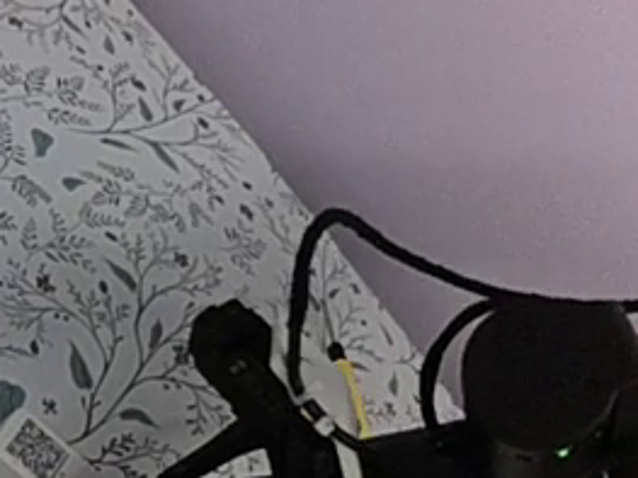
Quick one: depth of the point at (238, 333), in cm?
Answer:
Around 31.1 cm.
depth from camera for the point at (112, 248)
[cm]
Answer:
Around 55.3 cm.
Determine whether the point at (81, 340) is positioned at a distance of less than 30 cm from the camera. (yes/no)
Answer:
No.
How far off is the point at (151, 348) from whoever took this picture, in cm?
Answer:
Around 51.9 cm.
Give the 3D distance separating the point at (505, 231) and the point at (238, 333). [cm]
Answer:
Around 54.3 cm.
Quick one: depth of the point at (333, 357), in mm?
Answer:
Around 673 mm.
